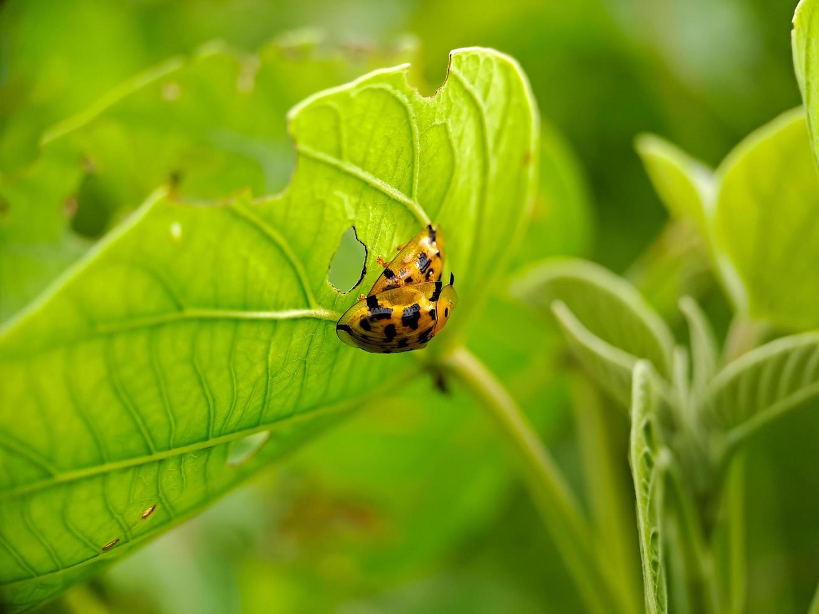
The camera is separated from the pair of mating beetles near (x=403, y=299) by 11.3 cm.
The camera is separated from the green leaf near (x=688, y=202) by 14.8 cm.
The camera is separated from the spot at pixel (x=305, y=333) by 11.2 cm.
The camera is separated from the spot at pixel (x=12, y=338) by 9.8 cm.
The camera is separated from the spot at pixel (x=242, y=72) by 15.7 cm.
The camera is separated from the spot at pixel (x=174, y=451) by 11.1 cm.
